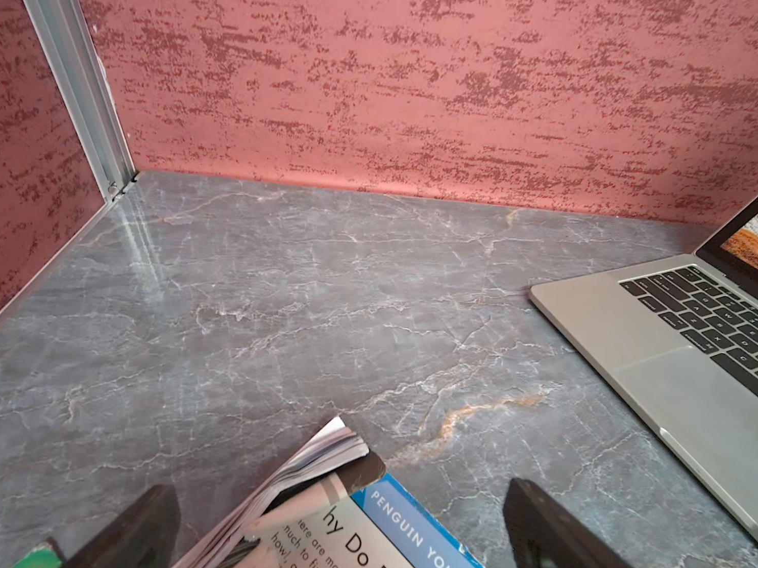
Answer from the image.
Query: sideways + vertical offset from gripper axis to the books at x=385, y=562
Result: Go 2.0 cm to the right and 7.8 cm down.
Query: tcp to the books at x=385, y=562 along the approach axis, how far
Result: About 2.6 cm, forward only.
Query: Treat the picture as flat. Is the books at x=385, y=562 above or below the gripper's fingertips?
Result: The books at x=385, y=562 appears below the gripper's fingertips in the picture.
